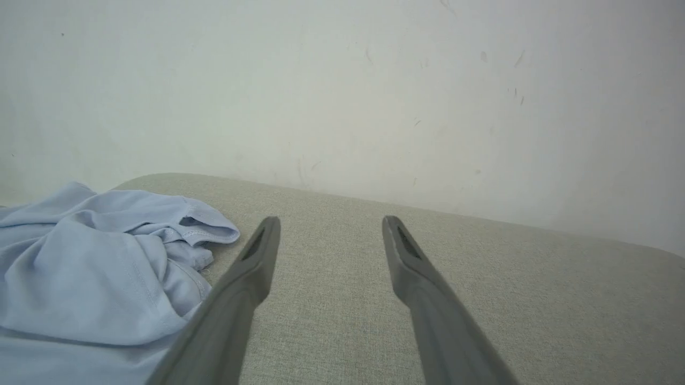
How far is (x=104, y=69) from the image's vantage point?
0.543m

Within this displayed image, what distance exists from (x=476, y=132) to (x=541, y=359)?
16.14 inches

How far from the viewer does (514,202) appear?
59.0 cm

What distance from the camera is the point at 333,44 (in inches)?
18.81

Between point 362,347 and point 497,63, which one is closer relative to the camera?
point 362,347

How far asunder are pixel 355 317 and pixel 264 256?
0.623 feet

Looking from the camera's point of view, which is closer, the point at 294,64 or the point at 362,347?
the point at 362,347

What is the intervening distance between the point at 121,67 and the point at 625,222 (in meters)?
1.176

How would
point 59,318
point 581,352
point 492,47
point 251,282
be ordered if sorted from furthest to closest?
1. point 492,47
2. point 581,352
3. point 59,318
4. point 251,282

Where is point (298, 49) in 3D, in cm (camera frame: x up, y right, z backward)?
(25.3, -7.6, -48.7)

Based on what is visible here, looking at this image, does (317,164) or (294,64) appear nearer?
(294,64)

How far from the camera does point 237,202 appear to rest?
401 mm

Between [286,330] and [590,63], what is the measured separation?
633mm

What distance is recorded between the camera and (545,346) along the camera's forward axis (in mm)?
235

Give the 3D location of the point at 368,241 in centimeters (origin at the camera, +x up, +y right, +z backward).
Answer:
(-7.3, 3.7, -34.5)

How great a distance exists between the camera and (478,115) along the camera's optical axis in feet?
1.669

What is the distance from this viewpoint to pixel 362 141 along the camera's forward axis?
561mm

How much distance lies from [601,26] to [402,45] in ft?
1.098

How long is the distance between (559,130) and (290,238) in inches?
21.71

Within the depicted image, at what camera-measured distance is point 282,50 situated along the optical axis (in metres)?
0.491

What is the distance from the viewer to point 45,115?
61.1cm

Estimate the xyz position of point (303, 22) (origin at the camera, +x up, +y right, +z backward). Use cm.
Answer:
(29.1, -6.6, -46.6)

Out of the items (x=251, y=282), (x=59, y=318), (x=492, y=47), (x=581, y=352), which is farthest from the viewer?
(x=492, y=47)
